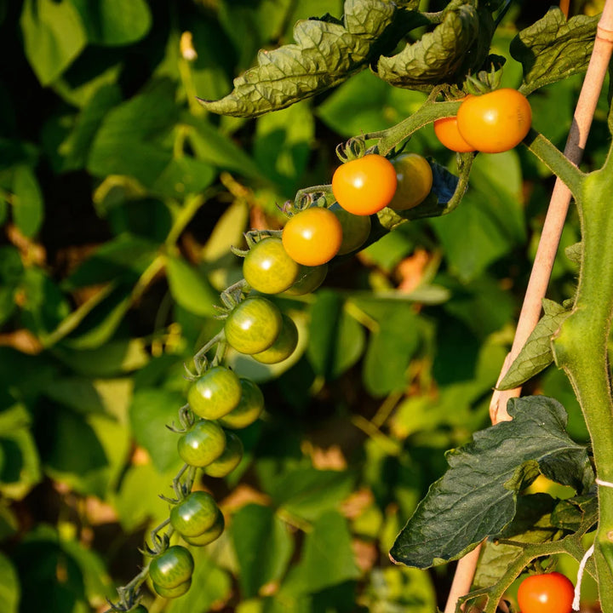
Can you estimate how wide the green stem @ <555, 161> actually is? 0.007 m
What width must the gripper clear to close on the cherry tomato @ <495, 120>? 0.026 m
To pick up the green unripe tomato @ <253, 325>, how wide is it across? 0.021 m
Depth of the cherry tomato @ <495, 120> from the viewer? 0.360 m
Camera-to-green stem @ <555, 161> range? 0.377 m
